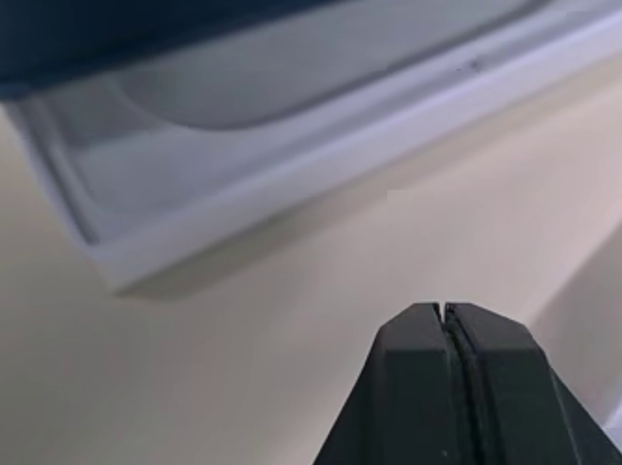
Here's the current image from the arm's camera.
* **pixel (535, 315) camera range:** 16.2 cm
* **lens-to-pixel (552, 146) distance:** 17.8 cm
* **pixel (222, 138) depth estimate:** 17.4 cm
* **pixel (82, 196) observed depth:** 16.8 cm
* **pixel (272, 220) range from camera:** 16.9 cm
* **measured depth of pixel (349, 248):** 16.7 cm
